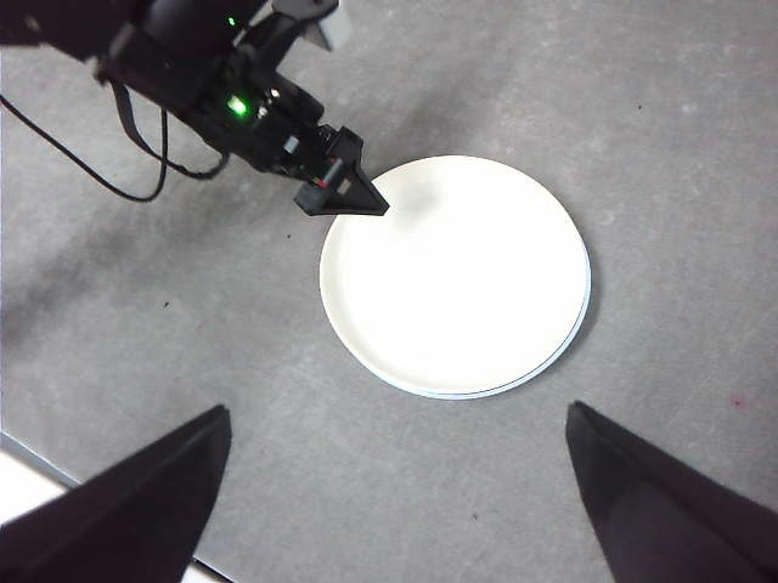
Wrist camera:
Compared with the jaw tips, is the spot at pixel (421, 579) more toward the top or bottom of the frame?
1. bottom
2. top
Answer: 1. bottom
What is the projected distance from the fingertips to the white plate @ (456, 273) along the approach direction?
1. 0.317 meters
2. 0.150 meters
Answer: 1. 0.317 meters
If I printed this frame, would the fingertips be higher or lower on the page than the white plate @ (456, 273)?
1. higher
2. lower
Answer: 2. lower
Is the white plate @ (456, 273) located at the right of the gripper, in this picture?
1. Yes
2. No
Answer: 1. Yes
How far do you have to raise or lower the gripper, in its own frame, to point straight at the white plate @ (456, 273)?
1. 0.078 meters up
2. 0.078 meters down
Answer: 2. 0.078 meters down
